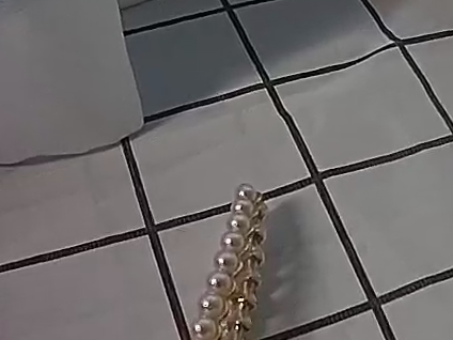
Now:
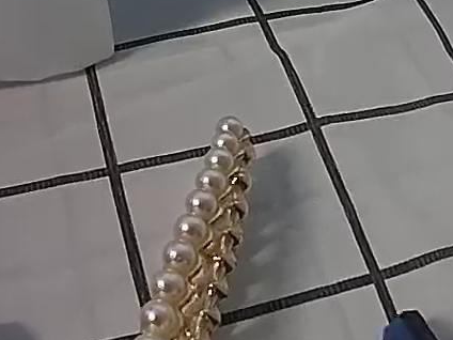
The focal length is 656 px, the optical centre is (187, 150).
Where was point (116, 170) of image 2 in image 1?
[155, 229]
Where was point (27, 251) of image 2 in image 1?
[86, 301]
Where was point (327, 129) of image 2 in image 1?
[328, 181]
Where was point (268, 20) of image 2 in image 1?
[274, 86]
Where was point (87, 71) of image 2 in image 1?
[121, 142]
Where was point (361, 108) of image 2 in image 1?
[357, 160]
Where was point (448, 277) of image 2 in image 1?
[433, 301]
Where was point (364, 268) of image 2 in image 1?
[364, 297]
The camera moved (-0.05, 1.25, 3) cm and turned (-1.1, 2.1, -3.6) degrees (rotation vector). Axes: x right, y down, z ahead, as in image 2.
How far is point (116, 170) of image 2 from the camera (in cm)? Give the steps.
Same point in image 1: (155, 229)
Lens distortion: small
With the camera's turn undone = (155, 229) rotated by (1.1, -2.1, 3.6) degrees = (126, 214)
Shift in y = 214 - 170 = 44 px
Pixels from centre = 214 - 150 = 64 px
Depth = (focal length * move down - pixels from centre * move ahead) / shift = (656 * 1.25 - 64 * 3) / 44 = (820 - 192) / 44 = 628 / 44 = 14.3 cm
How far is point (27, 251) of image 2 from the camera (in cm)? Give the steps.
Same point in image 1: (86, 301)
Lens distortion: too large to triangulate
Depth ~ 13.4 cm
